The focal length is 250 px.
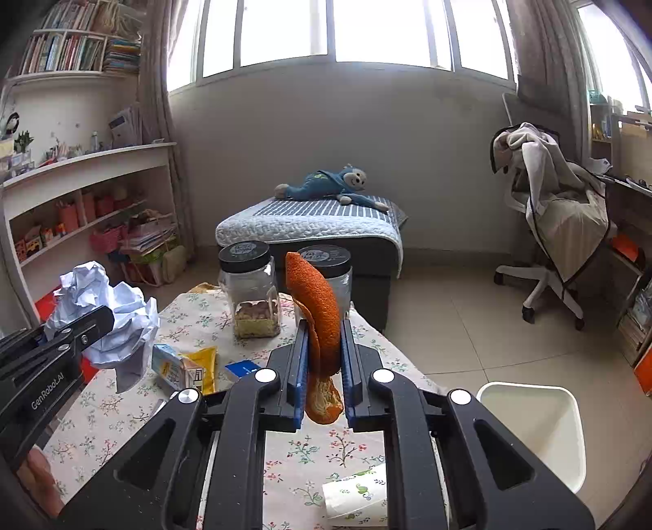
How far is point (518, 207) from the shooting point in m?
0.858

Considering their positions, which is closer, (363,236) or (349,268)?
(349,268)

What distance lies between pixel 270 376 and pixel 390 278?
64.8 cm

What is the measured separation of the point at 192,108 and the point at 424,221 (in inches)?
56.09

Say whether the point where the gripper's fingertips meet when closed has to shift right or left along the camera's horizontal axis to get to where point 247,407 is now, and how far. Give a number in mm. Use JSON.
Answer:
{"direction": "left", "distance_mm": 24}

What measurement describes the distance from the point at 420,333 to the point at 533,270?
735mm

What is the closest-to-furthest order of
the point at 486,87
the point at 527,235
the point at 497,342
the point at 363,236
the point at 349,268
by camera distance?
the point at 349,268
the point at 363,236
the point at 497,342
the point at 486,87
the point at 527,235

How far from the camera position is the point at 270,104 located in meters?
1.041

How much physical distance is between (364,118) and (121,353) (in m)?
1.232

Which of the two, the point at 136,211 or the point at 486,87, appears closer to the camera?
the point at 486,87

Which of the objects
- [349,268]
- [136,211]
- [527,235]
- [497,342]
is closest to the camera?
[349,268]

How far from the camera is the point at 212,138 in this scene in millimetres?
1132

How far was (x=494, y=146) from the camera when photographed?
0.824 meters

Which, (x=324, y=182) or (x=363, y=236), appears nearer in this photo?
(x=363, y=236)

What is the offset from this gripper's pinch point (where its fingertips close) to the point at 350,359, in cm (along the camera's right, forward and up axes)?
(0.8, -4.2, 0.2)

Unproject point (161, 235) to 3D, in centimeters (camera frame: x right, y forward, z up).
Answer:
(-86.2, 110.6, 16.5)

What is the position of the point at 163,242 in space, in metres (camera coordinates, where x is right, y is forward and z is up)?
(-0.853, 1.117, 0.125)

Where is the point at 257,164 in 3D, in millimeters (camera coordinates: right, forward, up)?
(-352, 1184, 521)

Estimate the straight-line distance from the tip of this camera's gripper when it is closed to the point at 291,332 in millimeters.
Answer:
353

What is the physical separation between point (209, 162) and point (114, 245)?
69.6 cm

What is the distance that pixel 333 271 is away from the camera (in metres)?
0.378

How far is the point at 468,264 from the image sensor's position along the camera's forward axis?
126.3cm

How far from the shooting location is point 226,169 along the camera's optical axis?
3.958 feet

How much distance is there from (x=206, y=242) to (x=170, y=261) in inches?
12.02

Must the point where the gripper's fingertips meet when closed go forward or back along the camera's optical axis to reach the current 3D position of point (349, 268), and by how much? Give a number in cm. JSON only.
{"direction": "forward", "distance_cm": 27.1}

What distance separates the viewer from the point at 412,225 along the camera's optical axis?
123.4 cm

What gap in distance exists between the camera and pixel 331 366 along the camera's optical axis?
105 mm
